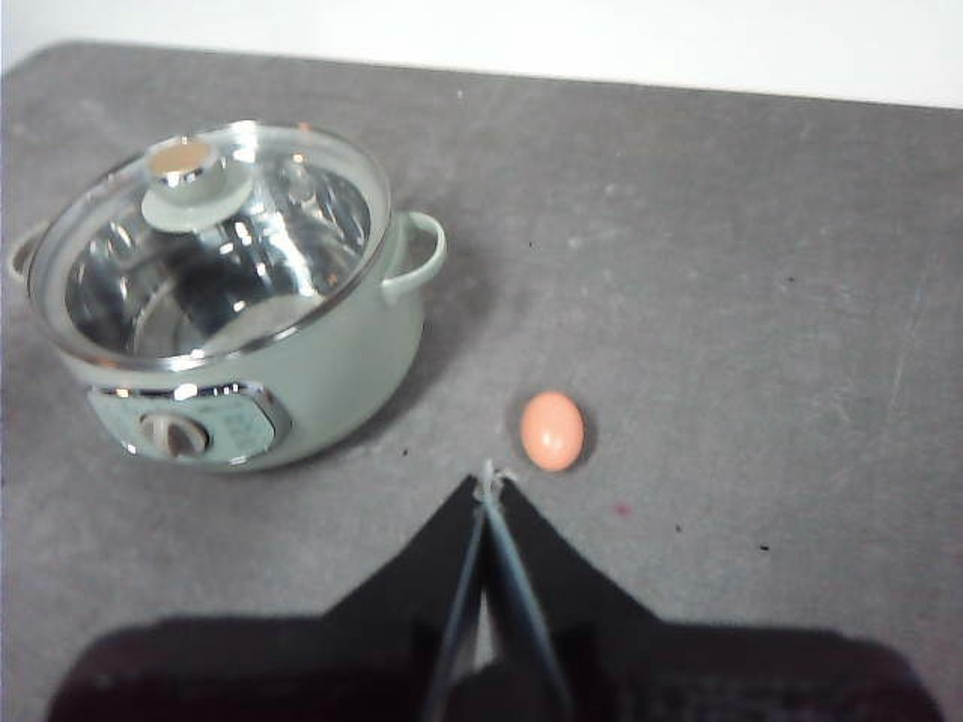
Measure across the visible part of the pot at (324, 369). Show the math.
Actual size ≈ 22.5 cm
Edges: (88, 398), (390, 192)
Size in pixels = √((390 − 88)² + (398 − 192)²) = 366 px
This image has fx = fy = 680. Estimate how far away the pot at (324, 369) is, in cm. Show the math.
Depth = focal length × actual size ÷ size in pixels = 680 × 22.5 ÷ 366 = 41.8 cm
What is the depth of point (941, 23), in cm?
63.1
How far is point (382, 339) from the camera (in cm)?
45.3
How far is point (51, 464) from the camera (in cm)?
50.5
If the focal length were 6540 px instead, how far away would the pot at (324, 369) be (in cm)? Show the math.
Depth = focal length × actual size ÷ size in pixels = 6540 × 22.5 ÷ 366 = 402.0 cm
